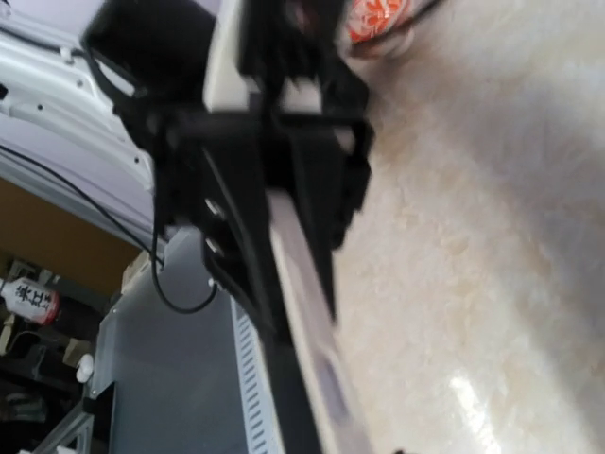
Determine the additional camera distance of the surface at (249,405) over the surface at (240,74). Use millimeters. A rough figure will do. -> 302 mm.
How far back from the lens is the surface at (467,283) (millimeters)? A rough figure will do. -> 349 mm.
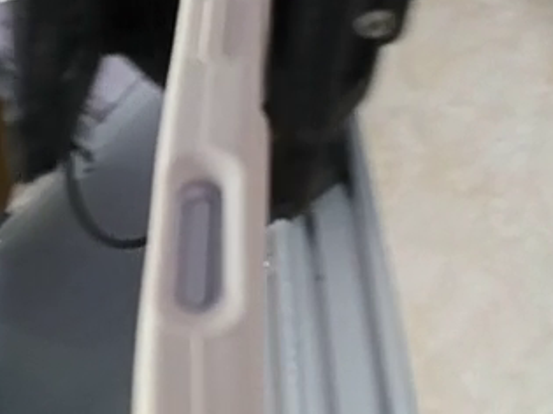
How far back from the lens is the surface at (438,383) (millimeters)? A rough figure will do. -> 368 mm.
